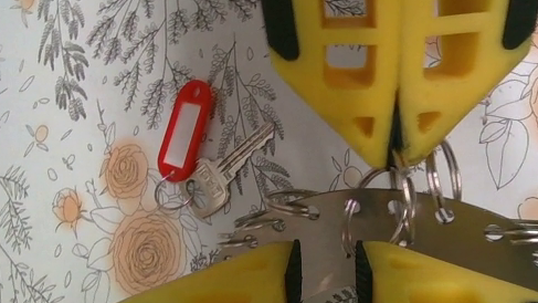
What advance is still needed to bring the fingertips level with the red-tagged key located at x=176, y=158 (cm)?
9.9 cm

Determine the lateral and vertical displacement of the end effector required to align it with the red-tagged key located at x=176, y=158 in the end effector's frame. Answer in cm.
7.0 cm to the left / 3.8 cm down

